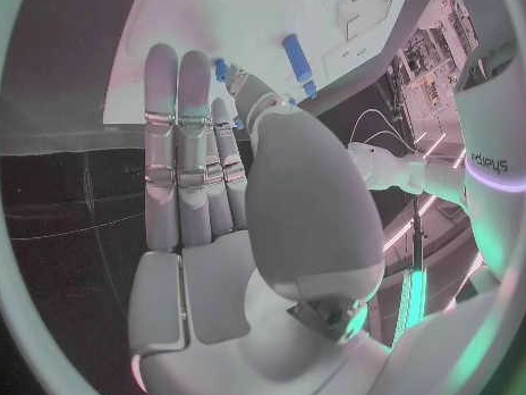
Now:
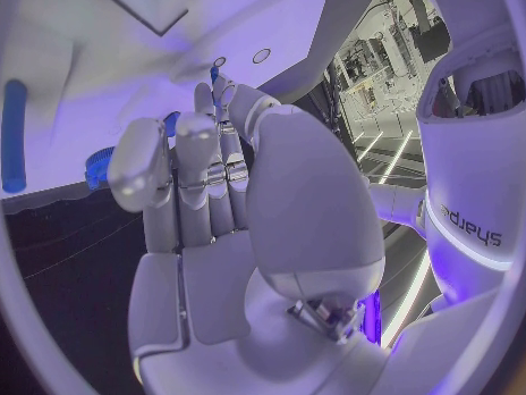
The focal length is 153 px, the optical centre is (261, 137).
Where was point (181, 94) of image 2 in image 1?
[319, 70]
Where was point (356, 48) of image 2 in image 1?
[417, 38]
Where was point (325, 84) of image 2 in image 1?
[389, 76]
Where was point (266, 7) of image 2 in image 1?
[369, 30]
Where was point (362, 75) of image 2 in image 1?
[424, 68]
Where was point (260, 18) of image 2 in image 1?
[365, 34]
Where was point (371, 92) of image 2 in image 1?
[433, 87]
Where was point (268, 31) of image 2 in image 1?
[366, 40]
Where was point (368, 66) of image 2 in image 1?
[431, 58]
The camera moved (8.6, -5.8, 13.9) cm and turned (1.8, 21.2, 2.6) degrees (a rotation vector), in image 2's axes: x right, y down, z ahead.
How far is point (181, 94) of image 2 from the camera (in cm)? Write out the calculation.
In image 1: (319, 70)
Lens distortion: too large to triangulate
Estimated depth ≈ 14.6 cm
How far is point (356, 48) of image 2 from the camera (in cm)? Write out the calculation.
In image 1: (417, 38)
Lens distortion: too large to triangulate
Estimated depth ≈ 268.6 cm
